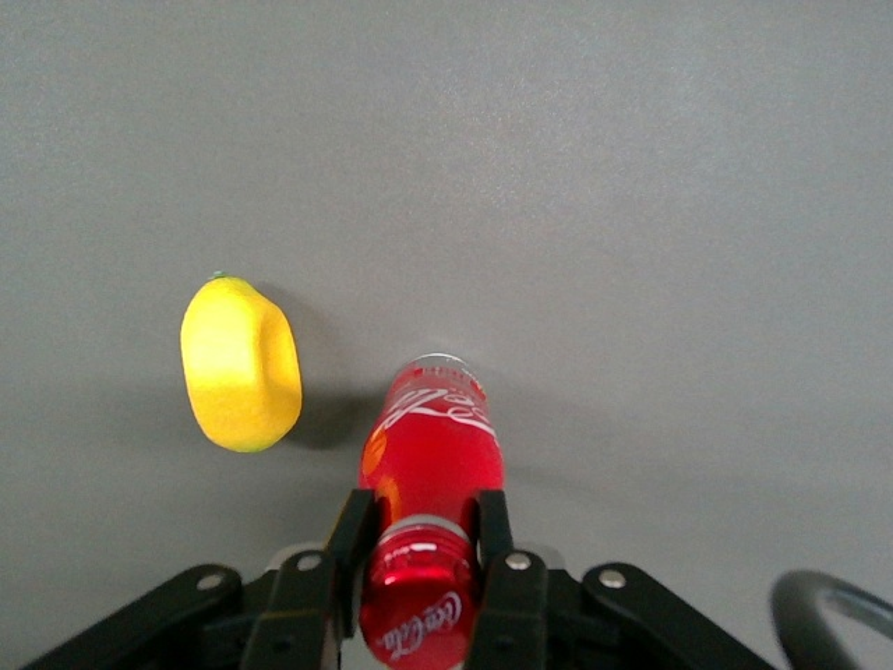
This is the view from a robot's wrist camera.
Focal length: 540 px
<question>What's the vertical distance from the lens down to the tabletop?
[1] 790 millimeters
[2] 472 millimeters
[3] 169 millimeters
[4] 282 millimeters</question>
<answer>4</answer>
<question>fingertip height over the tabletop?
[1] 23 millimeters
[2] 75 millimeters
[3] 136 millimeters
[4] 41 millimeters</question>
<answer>3</answer>
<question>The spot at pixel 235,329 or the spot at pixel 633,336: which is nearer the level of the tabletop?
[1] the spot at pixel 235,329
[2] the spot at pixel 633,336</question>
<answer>2</answer>
